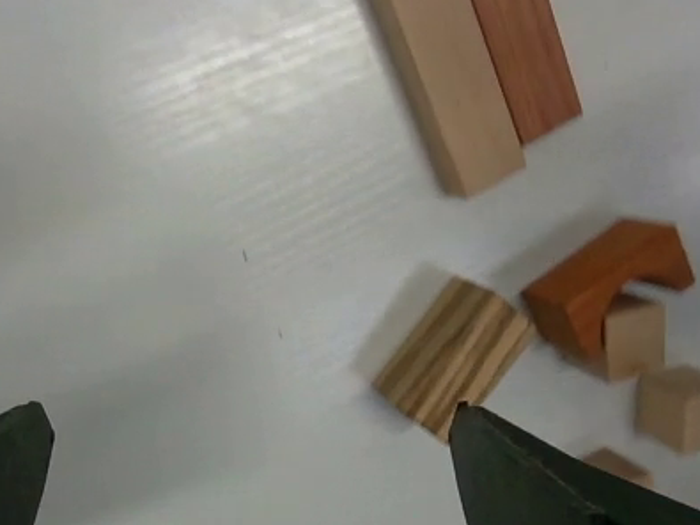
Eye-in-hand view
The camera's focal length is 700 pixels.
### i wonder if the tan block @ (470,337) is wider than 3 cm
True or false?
true

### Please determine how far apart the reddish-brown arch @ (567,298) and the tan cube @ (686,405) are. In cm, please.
8.5 cm

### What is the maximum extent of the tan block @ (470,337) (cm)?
5.9 cm

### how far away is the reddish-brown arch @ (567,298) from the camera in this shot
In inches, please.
11.0 in

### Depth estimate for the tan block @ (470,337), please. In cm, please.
27.2 cm

